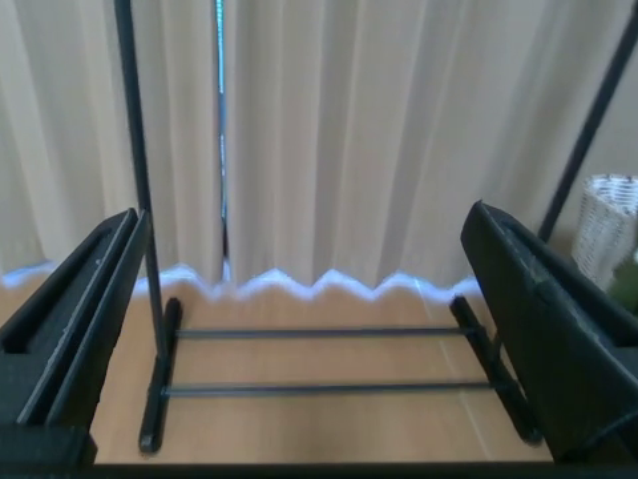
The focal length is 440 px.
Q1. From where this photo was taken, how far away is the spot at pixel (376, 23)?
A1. Close to 849 millimetres.

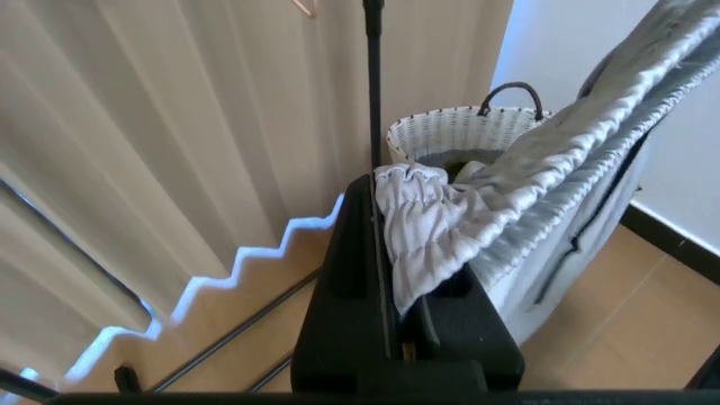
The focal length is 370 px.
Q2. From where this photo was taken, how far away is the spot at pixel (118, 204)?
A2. Close to 798 millimetres.

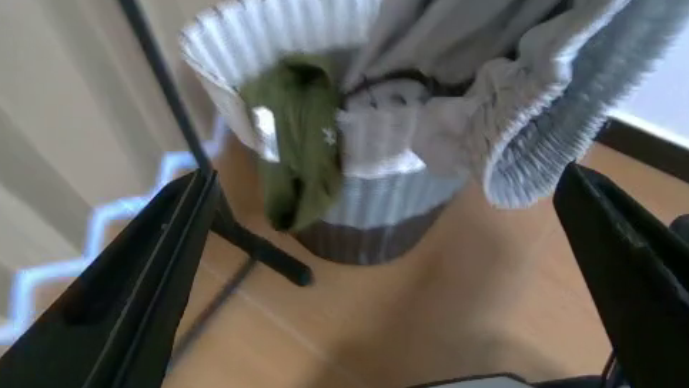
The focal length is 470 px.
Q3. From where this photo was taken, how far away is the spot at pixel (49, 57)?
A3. Close to 720 millimetres.

